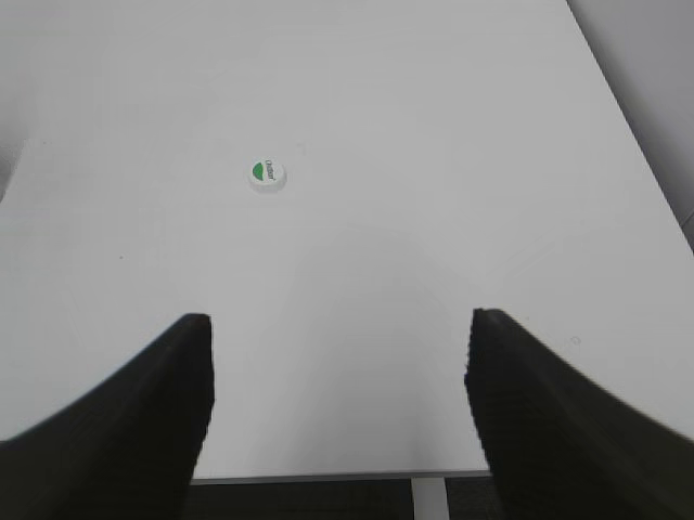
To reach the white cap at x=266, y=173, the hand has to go left.
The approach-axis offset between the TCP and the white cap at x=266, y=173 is three hundred thirty-four millimetres.
